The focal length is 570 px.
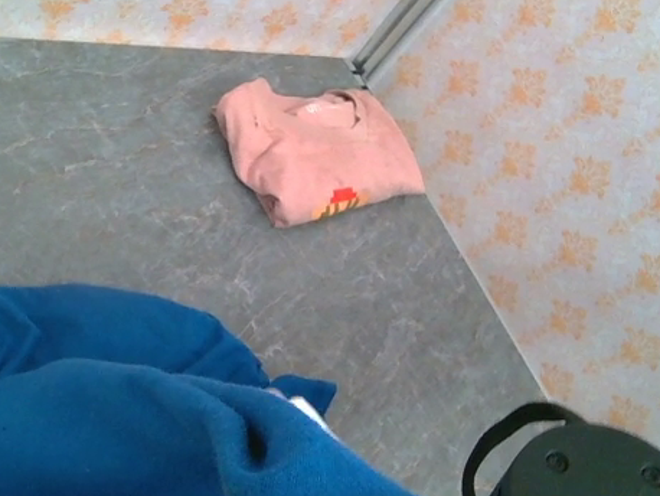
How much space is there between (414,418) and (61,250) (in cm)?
37.4

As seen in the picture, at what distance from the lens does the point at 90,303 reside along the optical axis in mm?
417

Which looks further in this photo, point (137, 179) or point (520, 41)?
point (520, 41)

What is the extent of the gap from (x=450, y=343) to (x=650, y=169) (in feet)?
1.00

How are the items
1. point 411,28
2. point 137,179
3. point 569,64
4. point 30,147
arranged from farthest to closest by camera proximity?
point 411,28 → point 569,64 → point 137,179 → point 30,147

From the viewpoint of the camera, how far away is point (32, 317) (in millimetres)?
387

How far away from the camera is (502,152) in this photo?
80.7cm

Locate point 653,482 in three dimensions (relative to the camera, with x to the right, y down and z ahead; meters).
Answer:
(0.094, 0.069, 0.169)

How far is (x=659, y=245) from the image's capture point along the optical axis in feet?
2.28

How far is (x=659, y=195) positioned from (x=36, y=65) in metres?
0.68

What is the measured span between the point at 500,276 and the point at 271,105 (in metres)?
0.42

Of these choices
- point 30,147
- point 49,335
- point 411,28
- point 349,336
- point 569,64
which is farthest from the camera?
point 411,28

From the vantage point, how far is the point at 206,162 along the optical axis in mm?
591

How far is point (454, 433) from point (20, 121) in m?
0.52

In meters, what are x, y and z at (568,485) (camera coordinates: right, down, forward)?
(0.070, 0.069, 0.167)

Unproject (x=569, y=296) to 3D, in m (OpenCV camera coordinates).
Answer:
(0.315, 0.065, 0.774)

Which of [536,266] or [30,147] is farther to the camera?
[536,266]

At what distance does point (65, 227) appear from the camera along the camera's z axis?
459 mm

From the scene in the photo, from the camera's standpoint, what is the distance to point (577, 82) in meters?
0.73

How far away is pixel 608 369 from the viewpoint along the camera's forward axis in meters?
0.75

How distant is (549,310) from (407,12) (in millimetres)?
465

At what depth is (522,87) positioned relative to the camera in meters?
0.78

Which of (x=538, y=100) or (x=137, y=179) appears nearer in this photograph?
(x=137, y=179)
